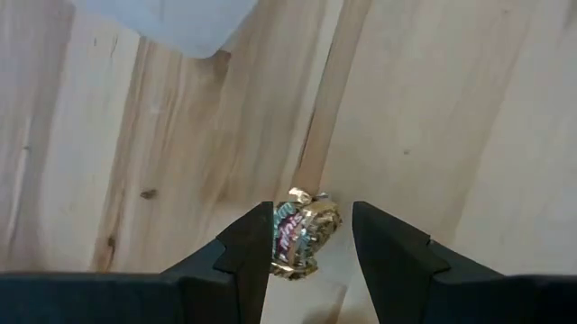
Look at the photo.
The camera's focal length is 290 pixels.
### What left-right and up-down translation of the end effector aligns it with the gold-wrapped candy at [302, 236], leaving depth alone? In mm, please.
Left: 5 mm / down: 18 mm

### What's the approach-axis offset to the gold-wrapped candy at [302, 236] from the fingertips? In mm, please.
14 mm

